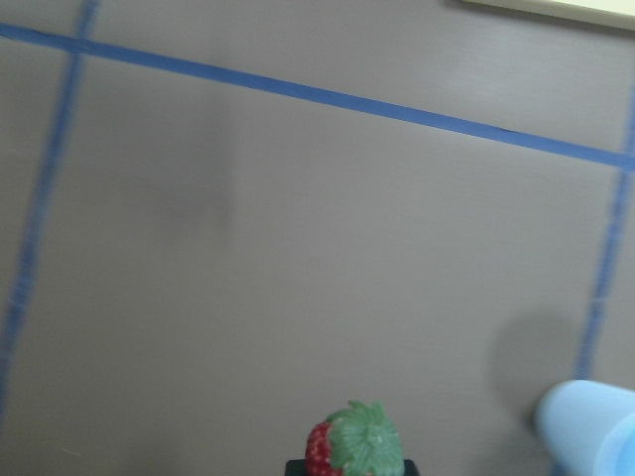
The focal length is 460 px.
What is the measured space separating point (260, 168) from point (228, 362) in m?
0.14

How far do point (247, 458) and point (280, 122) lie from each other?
0.759 feet

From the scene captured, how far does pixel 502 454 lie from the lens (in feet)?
1.08

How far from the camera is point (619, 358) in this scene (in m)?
0.34

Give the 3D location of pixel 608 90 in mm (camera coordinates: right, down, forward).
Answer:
(211, -109, 334)

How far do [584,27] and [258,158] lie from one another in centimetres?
25.4

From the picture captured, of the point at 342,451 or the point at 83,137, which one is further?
the point at 83,137

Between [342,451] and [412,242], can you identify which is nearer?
[342,451]

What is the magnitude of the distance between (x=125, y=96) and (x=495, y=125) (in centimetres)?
25.6

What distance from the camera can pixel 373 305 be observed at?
321 millimetres

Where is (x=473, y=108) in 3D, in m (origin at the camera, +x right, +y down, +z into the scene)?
(0.110, -0.093, 0.326)

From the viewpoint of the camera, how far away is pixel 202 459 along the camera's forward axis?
1.028 ft

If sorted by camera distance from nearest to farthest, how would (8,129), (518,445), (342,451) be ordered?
(342,451) → (8,129) → (518,445)

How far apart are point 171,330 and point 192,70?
17.6 centimetres

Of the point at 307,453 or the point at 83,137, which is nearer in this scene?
the point at 307,453

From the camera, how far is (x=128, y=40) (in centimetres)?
30.9

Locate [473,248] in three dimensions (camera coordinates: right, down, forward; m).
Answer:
(0.110, 0.005, 0.326)

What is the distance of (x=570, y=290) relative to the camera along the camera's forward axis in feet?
1.09

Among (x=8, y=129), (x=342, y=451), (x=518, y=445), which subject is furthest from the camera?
(x=518, y=445)

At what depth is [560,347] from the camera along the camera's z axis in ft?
1.09

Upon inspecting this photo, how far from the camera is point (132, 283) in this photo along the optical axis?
1.016ft

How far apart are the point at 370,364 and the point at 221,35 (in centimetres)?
24.8

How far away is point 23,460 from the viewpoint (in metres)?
0.30
